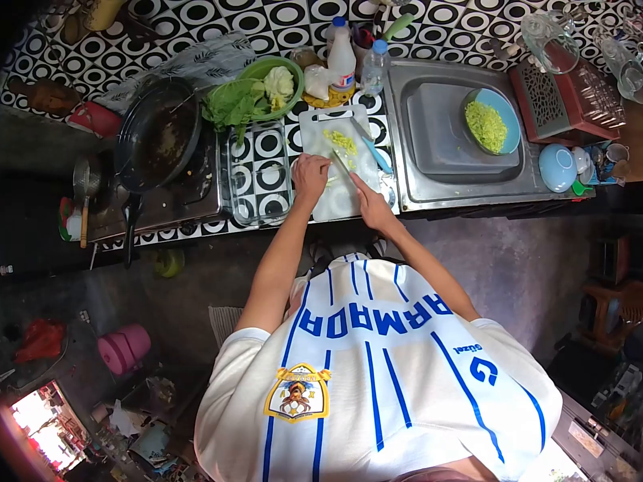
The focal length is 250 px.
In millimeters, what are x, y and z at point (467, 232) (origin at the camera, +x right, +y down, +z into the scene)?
(947, -49, 1411)

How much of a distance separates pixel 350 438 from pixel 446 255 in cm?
149.4

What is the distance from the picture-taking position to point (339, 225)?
1.52 metres

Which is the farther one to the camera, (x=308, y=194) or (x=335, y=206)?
(x=335, y=206)

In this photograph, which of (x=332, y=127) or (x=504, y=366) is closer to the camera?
(x=504, y=366)

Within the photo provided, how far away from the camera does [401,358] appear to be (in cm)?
25.2

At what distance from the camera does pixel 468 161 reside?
62.2cm

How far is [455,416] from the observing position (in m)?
0.16

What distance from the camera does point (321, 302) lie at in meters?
0.42

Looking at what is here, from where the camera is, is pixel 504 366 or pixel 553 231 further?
pixel 553 231

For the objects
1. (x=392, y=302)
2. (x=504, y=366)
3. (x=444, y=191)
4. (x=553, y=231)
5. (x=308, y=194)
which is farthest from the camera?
(x=553, y=231)

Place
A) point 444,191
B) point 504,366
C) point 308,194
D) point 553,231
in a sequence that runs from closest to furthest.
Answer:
point 504,366
point 308,194
point 444,191
point 553,231

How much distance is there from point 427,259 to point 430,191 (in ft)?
0.89

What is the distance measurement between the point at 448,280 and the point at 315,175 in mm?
394

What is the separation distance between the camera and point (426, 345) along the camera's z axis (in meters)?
0.26

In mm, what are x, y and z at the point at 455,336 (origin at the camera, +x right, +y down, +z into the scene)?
(163, 121, 259)

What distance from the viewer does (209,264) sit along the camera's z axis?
59.78 inches

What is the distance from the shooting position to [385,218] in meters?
0.55

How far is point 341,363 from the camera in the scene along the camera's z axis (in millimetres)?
255

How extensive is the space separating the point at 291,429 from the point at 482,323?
1.086 feet

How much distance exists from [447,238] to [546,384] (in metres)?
1.41

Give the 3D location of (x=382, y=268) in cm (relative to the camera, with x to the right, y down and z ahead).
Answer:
(12.1, 5.5, 48.1)

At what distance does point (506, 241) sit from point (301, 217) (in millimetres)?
1642
